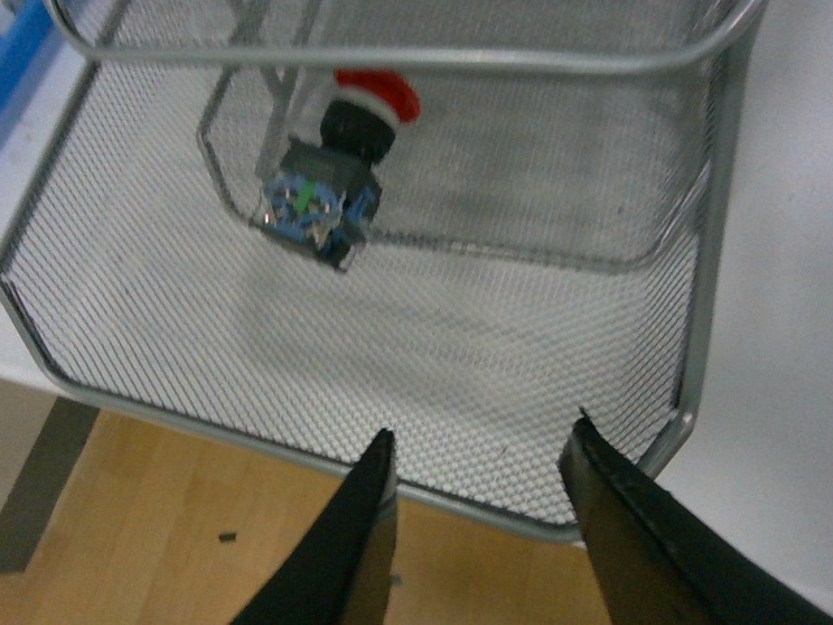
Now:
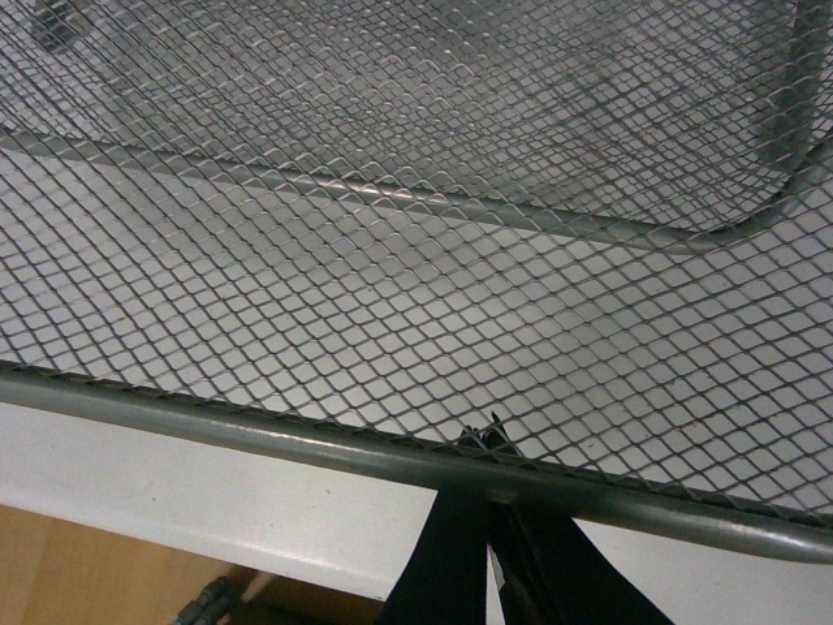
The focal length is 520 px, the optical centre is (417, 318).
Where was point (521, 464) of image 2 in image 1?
on the gripper
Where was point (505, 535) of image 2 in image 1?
on the gripper
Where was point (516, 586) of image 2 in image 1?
on the gripper
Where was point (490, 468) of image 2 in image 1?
on the gripper
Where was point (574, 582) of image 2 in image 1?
on the gripper
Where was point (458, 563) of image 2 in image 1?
on the gripper
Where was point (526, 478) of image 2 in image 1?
on the gripper
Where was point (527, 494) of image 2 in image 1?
on the gripper
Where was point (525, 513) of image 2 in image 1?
on the gripper
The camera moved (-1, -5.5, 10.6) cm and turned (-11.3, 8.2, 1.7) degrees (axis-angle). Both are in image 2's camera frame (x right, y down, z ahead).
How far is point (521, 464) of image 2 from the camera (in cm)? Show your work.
Same point in image 1: it moves with the camera, so can't triangulate
Depth by eye ≈ 8.1 cm
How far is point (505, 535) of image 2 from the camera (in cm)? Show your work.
Same point in image 1: it moves with the camera, so can't triangulate
Depth by eye ≈ 7.5 cm
